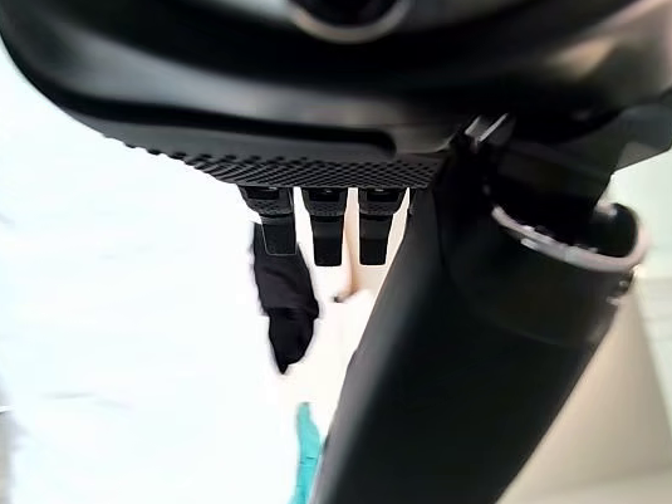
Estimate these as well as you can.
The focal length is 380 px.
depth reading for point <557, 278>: 6.0 centimetres
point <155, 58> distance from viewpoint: 5.7 centimetres
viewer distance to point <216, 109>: 5.9 centimetres
